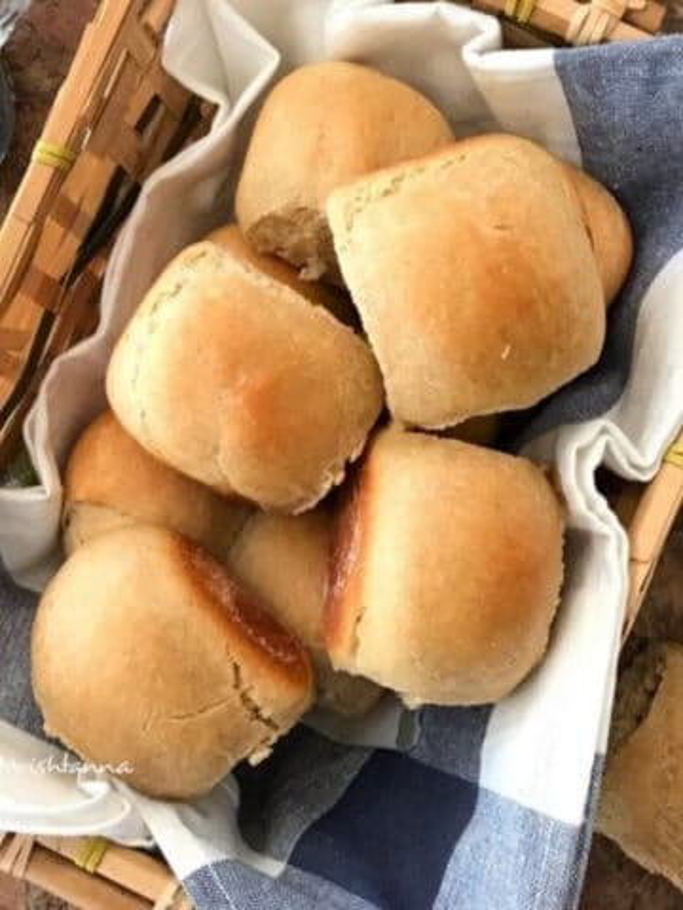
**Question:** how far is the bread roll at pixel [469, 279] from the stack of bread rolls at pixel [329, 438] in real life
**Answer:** 0.052 m

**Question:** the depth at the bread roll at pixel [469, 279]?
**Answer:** 0.523 m

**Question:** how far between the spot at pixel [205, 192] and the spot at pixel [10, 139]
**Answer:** 0.113 m

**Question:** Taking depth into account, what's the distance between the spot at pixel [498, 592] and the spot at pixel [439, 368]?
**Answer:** 0.055 m

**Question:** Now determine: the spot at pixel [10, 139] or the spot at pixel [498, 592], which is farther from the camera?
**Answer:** the spot at pixel [10, 139]

